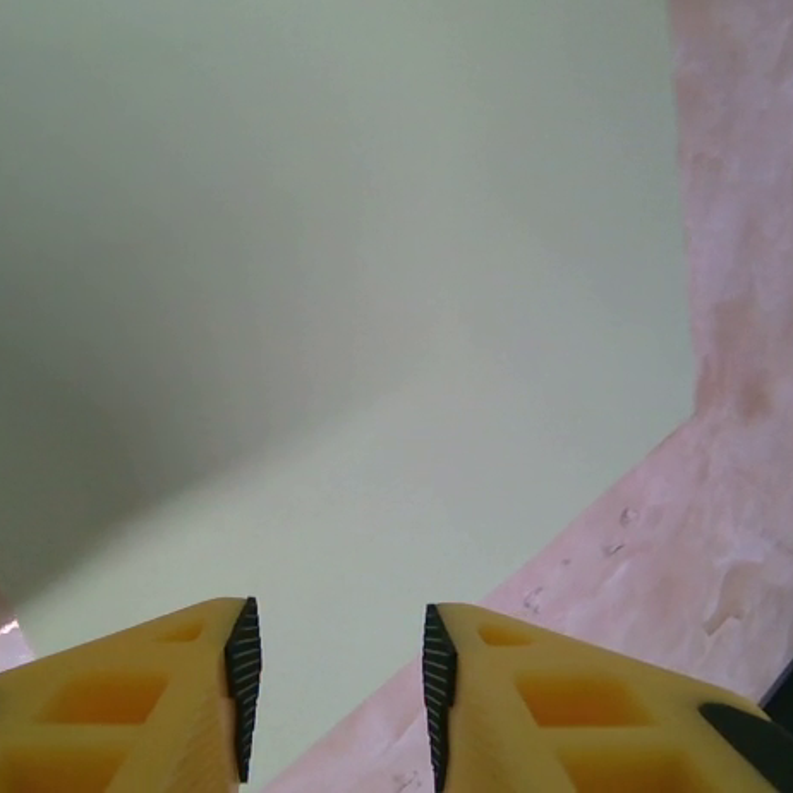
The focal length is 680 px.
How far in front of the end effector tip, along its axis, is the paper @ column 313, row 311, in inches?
1.9 inches
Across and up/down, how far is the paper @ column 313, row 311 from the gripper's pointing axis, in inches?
0.2 inches left, 1.2 inches up
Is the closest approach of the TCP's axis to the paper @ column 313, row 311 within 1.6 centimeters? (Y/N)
N
